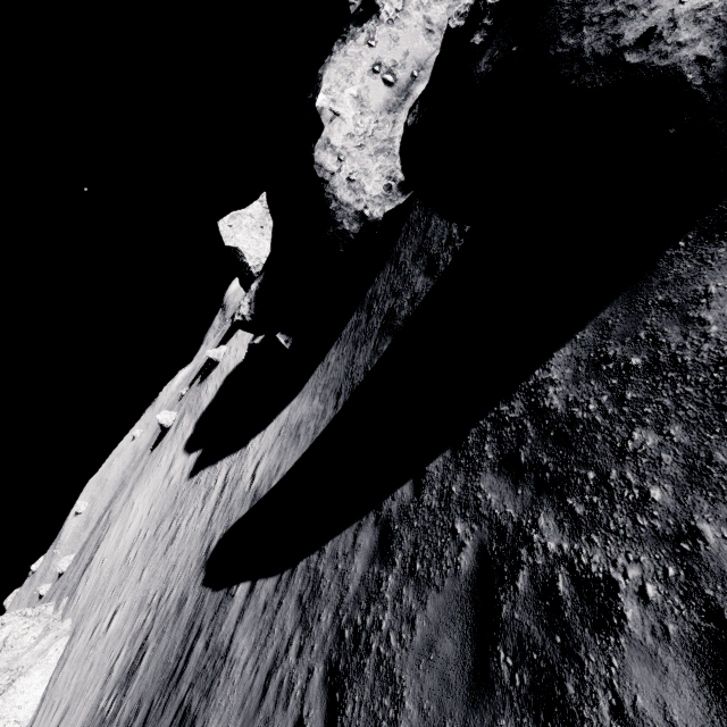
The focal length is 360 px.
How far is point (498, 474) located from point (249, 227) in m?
34.3

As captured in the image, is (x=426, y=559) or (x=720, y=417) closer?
(x=720, y=417)

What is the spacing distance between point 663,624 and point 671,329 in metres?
2.26

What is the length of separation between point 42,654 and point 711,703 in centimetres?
4081

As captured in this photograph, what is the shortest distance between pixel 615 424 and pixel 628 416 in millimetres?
131

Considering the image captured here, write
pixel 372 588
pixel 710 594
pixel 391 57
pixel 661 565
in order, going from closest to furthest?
1. pixel 710 594
2. pixel 661 565
3. pixel 372 588
4. pixel 391 57

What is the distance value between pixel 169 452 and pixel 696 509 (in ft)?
126

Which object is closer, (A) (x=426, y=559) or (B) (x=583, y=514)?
(B) (x=583, y=514)

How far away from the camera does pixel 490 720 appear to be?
2900mm

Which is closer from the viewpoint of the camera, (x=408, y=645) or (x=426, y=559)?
(x=408, y=645)

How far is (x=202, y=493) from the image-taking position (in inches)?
927

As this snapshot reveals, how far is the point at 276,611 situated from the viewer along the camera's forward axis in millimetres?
8281

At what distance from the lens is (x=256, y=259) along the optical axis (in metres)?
33.8

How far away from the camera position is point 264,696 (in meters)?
6.67

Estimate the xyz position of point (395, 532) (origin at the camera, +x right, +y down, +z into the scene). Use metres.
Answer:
(0.50, 2.62, 5.65)

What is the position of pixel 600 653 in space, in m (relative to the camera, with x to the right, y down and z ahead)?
(1.62, 1.98, 2.48)

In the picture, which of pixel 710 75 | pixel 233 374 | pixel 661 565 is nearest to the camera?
pixel 661 565

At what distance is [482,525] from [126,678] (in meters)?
20.0

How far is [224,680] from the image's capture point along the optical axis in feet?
28.3

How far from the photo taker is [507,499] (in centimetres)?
396

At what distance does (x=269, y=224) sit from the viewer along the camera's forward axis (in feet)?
111

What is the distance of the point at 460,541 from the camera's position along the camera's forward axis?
4.26 m

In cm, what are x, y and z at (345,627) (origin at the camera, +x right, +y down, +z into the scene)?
(-27, 404, 555)
